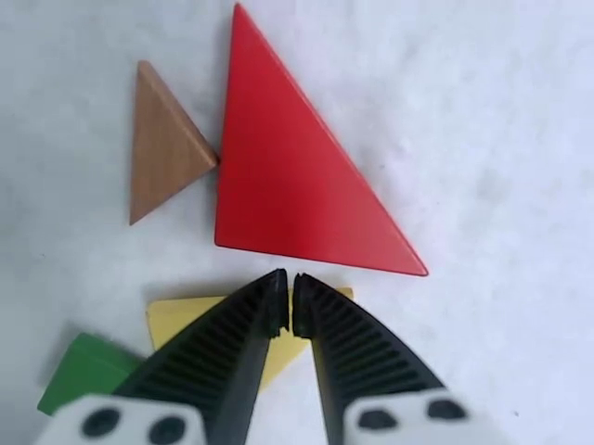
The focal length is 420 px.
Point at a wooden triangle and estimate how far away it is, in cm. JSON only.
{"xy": [162, 149], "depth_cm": 11.6}
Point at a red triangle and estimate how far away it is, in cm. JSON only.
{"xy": [289, 185], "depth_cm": 11.9}
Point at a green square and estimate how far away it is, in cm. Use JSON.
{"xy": [79, 372], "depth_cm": 14.0}
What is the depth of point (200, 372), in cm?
8.8
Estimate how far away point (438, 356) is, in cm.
14.3
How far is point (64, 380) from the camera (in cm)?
14.1
